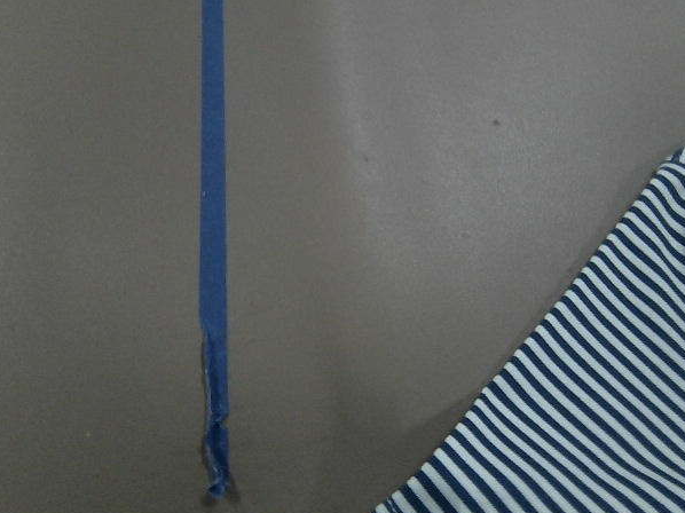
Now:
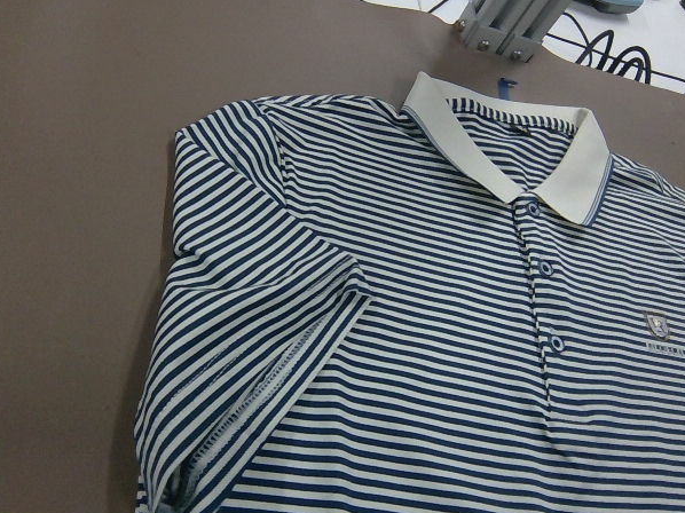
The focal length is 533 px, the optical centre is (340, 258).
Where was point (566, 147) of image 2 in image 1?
out of view
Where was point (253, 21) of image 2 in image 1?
[609, 15]
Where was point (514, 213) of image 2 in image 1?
out of view
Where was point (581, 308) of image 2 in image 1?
out of view
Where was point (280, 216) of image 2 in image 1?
out of view
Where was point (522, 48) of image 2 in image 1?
out of view
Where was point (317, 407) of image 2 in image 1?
out of view
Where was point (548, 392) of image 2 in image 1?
out of view
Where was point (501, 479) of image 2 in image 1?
out of view
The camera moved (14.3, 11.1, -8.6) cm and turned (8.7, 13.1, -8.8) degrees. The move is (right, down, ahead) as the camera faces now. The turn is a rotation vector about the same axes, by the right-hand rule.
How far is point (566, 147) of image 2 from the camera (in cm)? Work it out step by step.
In image 1: out of view, so can't triangulate
Depth by eye ~ 42.4 cm
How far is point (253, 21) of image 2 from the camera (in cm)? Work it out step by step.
In image 1: (609, 15)
Lens distortion: small
Without the rotation = (609, 15) rotated by (-8.7, -13.1, 8.8) degrees = (484, 152)
Parallax in x = 484 - 253 = 231 px
Pixels from centre = 484 - 340 = 144 px
Depth = (focal length * move right - pixels from centre * move ahead) / parallax = (533 * 14.3 - 144 * (-8.6)) / 231 = (7621.9 - (-1238.4)) / 231 = 8860.3 / 231 = 38.4 cm
